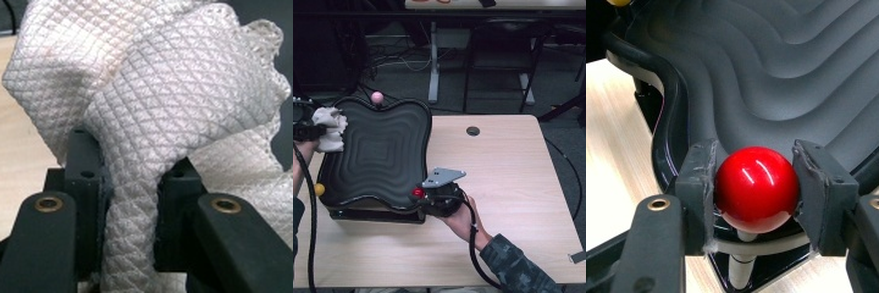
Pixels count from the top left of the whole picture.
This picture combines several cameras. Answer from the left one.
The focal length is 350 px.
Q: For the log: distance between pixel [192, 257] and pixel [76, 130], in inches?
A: 2 inches
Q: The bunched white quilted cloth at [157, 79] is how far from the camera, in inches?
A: 3 inches
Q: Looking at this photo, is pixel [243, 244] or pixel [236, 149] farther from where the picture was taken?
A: pixel [236, 149]
